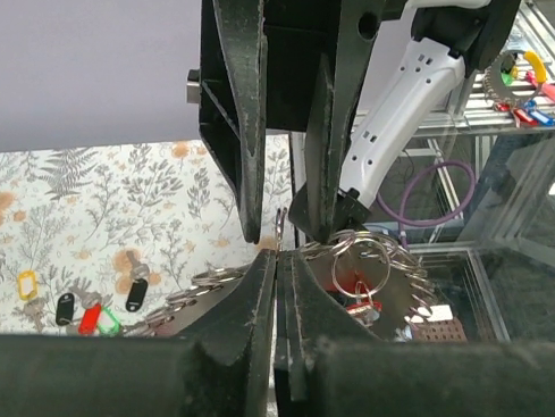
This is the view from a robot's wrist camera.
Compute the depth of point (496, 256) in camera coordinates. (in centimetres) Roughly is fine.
61 centimeters.
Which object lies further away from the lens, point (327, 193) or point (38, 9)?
Point (38, 9).
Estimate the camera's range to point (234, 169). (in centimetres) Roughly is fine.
18 centimeters.
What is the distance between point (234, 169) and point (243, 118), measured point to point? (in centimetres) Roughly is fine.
3 centimeters.
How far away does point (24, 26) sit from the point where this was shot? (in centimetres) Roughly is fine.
67 centimeters.
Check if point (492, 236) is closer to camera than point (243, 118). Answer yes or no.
No.
